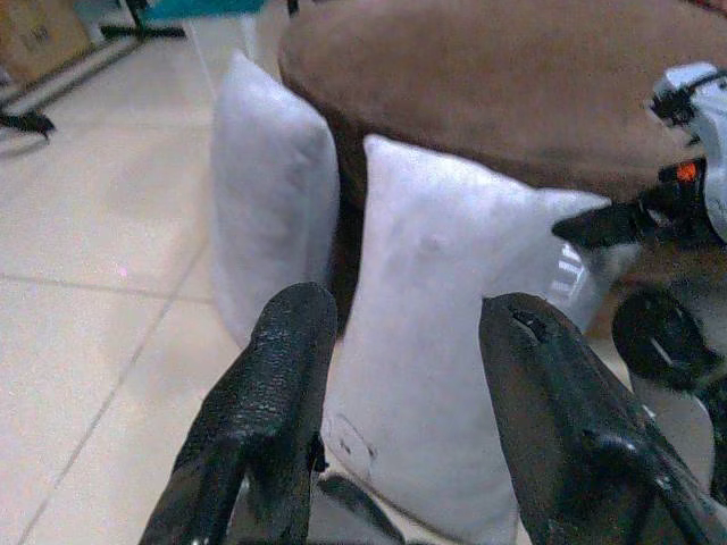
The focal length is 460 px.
the spot at pixel 482,185 compared to the spot at pixel 352,177, nearer - The spot at pixel 482,185
depth to the spot at pixel 692,99 - 0.270 meters
the spot at pixel 134,435 distance to camera - 0.660 meters
the spot at pixel 560,36 depth estimate - 0.462 meters
the spot at pixel 583,217 camera range - 0.346 meters
